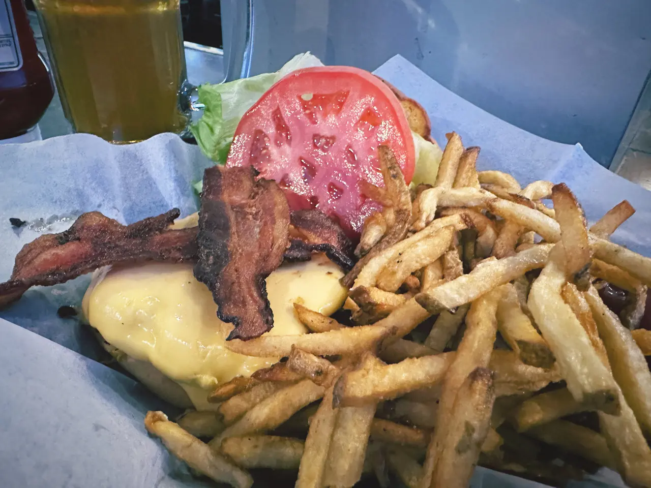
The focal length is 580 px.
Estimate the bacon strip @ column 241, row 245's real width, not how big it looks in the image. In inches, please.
About 1.4 inches.
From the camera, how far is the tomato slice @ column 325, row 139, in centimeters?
About 30.6 centimeters.
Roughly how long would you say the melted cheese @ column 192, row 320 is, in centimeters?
About 10.0 centimeters.
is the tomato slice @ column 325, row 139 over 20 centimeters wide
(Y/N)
N.
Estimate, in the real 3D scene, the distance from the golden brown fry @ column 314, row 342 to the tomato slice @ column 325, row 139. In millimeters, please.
About 136 millimeters.
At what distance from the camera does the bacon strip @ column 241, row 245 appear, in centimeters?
About 23.4 centimeters.
